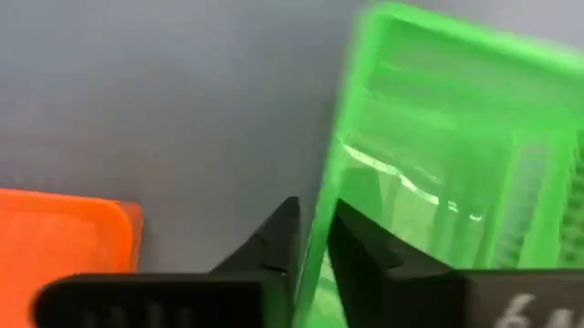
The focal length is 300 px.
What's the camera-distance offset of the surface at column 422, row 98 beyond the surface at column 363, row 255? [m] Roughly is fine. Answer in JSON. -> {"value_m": 0.07}
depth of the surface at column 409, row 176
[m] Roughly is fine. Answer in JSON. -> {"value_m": 0.13}
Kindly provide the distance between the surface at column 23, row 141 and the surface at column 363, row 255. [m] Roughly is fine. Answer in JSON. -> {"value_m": 0.13}
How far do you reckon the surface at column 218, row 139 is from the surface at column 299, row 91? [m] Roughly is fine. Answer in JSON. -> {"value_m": 0.04}
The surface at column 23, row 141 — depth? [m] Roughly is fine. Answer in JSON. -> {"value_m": 0.12}
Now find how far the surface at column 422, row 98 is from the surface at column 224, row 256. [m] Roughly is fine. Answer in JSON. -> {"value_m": 0.11}
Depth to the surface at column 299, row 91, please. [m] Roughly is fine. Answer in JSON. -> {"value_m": 0.13}
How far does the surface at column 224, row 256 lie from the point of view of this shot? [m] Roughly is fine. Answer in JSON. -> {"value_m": 0.13}
